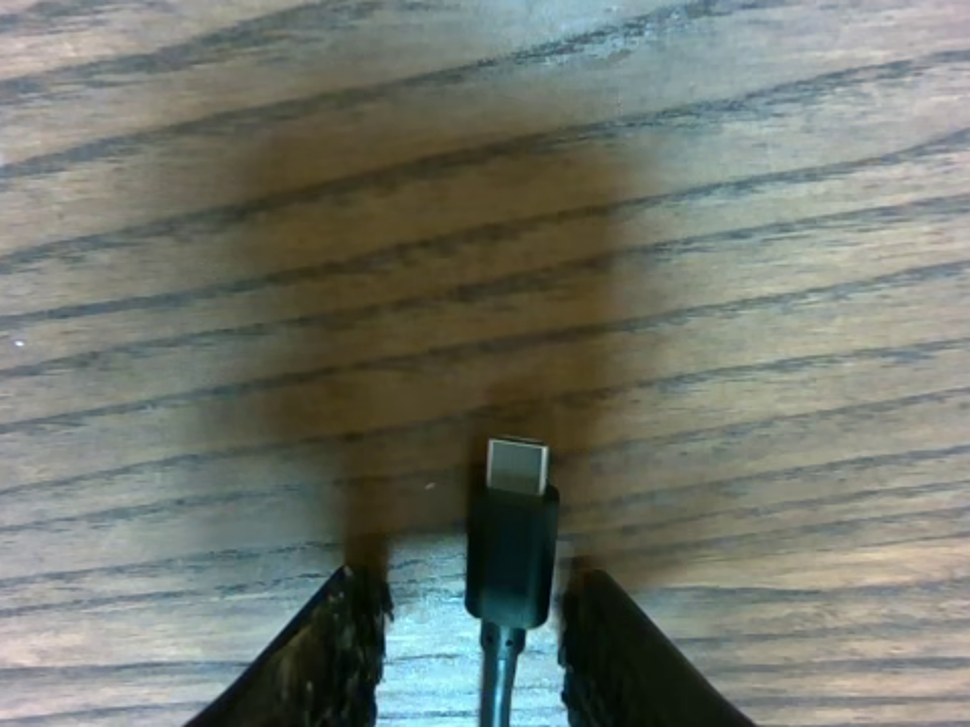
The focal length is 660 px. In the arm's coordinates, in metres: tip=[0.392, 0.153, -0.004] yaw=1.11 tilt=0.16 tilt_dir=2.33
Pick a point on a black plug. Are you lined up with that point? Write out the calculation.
Black plug: pixel (518, 501)
Where the gripper would land: (486, 601)
Offset right in the image ≈ 0.005 m
Offset up in the image ≈ 0.018 m
Image right, in the arm's axes = (cos(yaw), sin(yaw)) = (cos(1.11), sin(1.11)) = (0.445, 0.896)
Image up, in the arm's axes = (-sin(yaw), cos(yaw)) = (-0.896, 0.445)
Move = offset right × image right + offset up × image up = 0.005 × (0.445, 0.896) + 0.018 × (-0.896, 0.445) = (-0.014, 0.012) m
Goal = tip + move = (0.392, 0.153) + (-0.014, 0.012) = (0.378, 0.165) m
Length of the move = √((-0.014)² + 0.012²) = 0.018 m
Lined up (within 0.02 m)? 0.018 < 0.02, so yes
